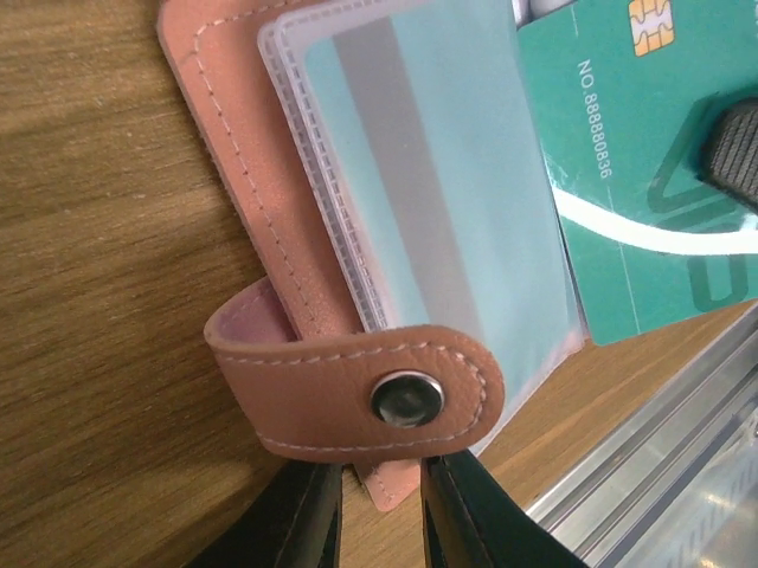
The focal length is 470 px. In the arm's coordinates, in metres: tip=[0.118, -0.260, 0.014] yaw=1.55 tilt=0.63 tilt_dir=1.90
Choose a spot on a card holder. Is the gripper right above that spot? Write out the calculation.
Card holder: at (301, 367)
Going straight down, the gripper lands at: (361, 438)
Error right in the picture: about -0.024 m
Error up in the picture: about 0.032 m
Picture right, in the arm's axes = (cos(yaw), sin(yaw)) = (cos(1.55), sin(1.55)) = (0.021, 1.000)
Picture up, in the arm's axes = (-sin(yaw), cos(yaw)) = (-1.000, 0.021)
Move = error right * picture right + error up * picture up = -0.024 * (0.021, 1.000) + 0.032 * (-1.000, 0.021) = (-0.033, -0.023) m
Goal = tip + move = (0.118, -0.260) + (-0.033, -0.023) = (0.085, -0.283) m
Length of the move = sqrt((-0.033)^2 + (-0.023)^2) = 0.040 m
Lined up (within 0.02 m)? 0.040 >= 0.02, so no
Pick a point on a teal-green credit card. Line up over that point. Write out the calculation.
Teal-green credit card: at (633, 82)
Going straight down, the gripper lands at: (361, 438)
Error right in the picture: about 0.059 m
Error up in the picture: about 0.075 m
Picture right, in the arm's axes = (cos(yaw), sin(yaw)) = (cos(1.55), sin(1.55)) = (0.021, 1.000)
Picture up, in the arm's axes = (-sin(yaw), cos(yaw)) = (-1.000, 0.021)
Move = error right * picture right + error up * picture up = 0.059 * (0.021, 1.000) + 0.075 * (-1.000, 0.021) = (-0.074, 0.061) m
Goal = tip + move = (0.118, -0.260) + (-0.074, 0.061) = (0.044, -0.199) m
Length of the move = sqrt((-0.074)^2 + 0.061^2) = 0.096 m
Lined up to begin with (within 0.02 m)? 0.096 >= 0.02, so no
